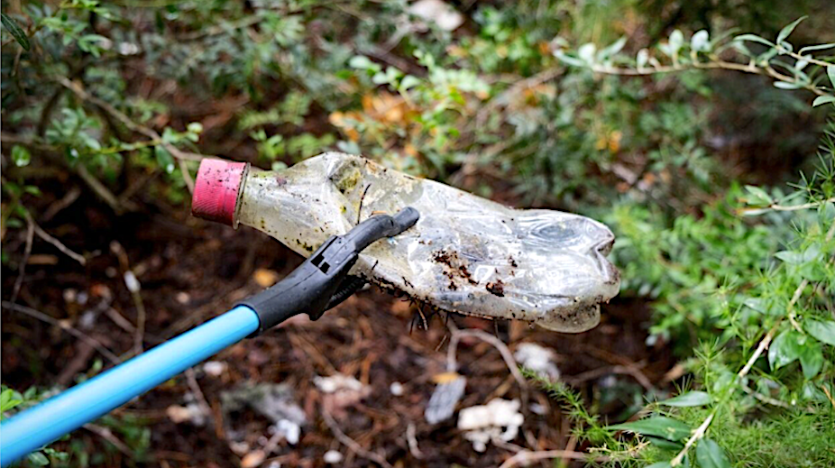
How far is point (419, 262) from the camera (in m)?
0.56
